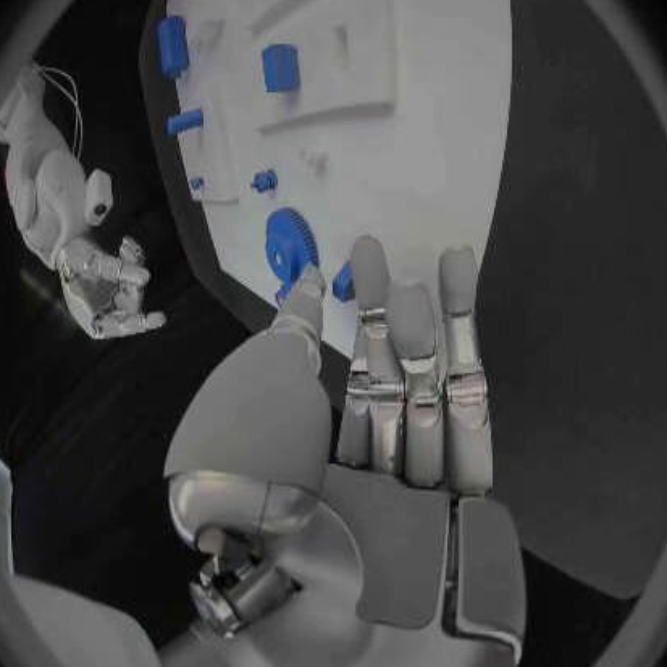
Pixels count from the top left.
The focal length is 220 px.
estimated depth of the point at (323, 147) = 118 mm.
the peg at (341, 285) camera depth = 132 mm.
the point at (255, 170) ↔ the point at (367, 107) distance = 117 mm.
